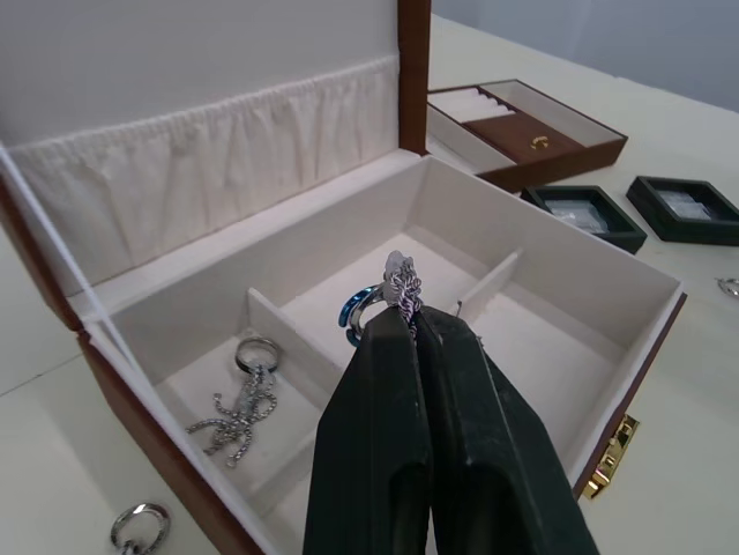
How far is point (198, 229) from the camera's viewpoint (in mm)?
217

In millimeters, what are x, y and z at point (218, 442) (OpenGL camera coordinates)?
(-64, -70, -192)

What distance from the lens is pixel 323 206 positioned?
24.7cm

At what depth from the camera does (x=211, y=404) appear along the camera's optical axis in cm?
20.7

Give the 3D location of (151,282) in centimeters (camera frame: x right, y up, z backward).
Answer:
(-9.4, -0.3, -19.4)

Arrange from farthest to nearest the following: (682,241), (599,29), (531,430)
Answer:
(599,29) > (682,241) > (531,430)

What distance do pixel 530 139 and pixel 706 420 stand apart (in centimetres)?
26.1

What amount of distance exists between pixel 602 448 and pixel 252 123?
20.5cm

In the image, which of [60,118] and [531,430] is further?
[60,118]

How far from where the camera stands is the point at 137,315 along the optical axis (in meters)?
0.185

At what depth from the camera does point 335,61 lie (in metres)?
0.254

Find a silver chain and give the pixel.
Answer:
(397, 285)

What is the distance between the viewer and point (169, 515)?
0.174 m

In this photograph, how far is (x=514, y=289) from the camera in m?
0.284

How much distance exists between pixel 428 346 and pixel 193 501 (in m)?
0.118

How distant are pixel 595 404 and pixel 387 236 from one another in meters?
0.159

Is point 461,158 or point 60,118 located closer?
point 60,118

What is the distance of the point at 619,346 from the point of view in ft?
0.841
